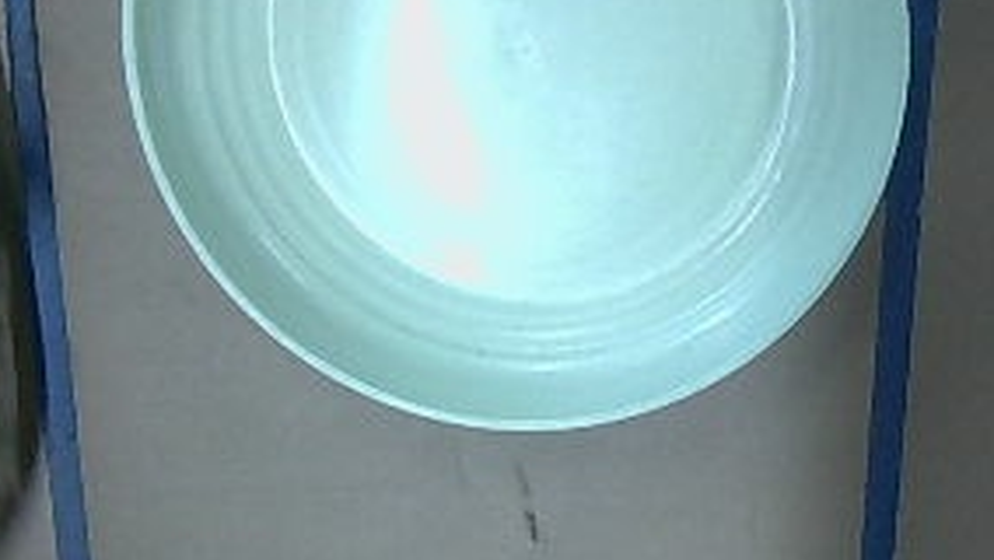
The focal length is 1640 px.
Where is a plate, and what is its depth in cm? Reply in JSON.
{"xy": [516, 12], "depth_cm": 42.3}
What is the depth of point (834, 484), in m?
0.470
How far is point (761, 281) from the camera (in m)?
0.432
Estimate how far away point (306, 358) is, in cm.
43.4
